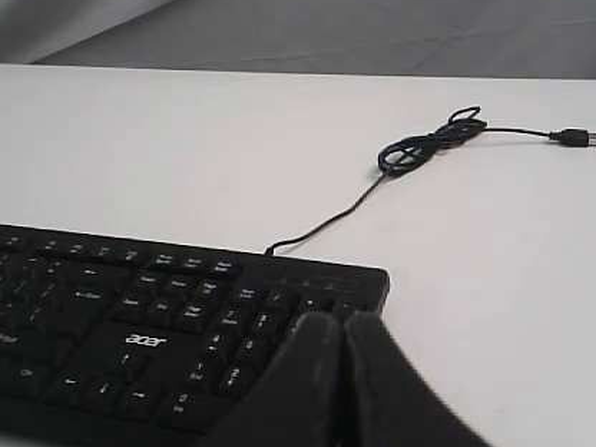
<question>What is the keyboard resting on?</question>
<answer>The keyboard is resting on a white tabletop.</answer>
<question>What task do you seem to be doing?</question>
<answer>I seem to be working near a keyboard and its cable, perhaps to handle one of them, but the exact task isn't clear.</answer>
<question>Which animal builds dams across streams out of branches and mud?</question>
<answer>Beavers build dams across streams out of branches and mud.</answer>
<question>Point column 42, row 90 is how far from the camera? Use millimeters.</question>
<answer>Around 730mm.</answer>
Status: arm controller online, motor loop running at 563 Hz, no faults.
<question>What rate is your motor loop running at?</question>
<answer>563 Hz</answer>
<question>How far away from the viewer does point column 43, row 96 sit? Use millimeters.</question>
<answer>719mm, roughly.</answer>
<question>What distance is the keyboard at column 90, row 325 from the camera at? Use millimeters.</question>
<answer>The camera is 387mm from the keyboard at column 90, row 325.</answer>
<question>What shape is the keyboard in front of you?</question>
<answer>It looks like a long, flat rectangle with slightly rounded corners.</answer>
